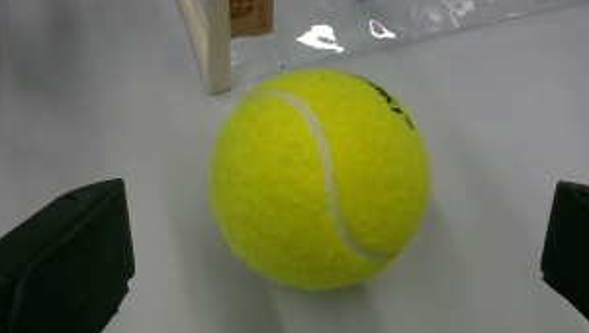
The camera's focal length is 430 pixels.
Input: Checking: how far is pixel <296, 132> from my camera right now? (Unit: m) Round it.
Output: 0.11 m
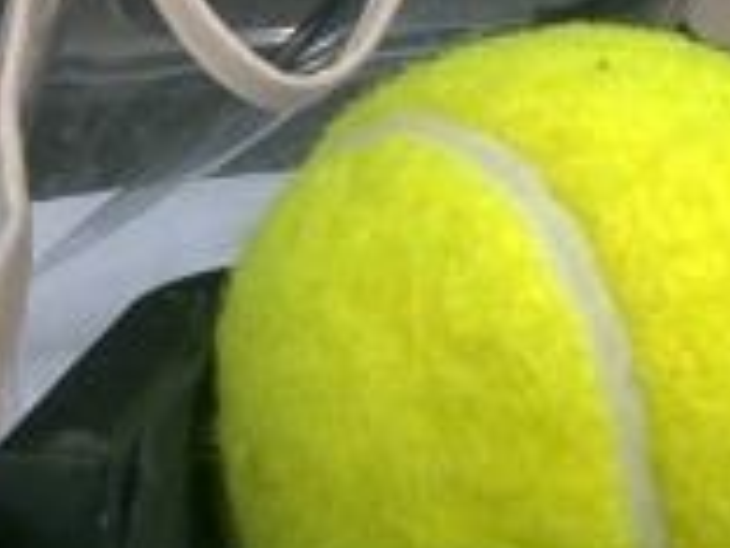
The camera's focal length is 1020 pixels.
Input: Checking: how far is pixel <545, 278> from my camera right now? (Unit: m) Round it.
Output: 0.06 m
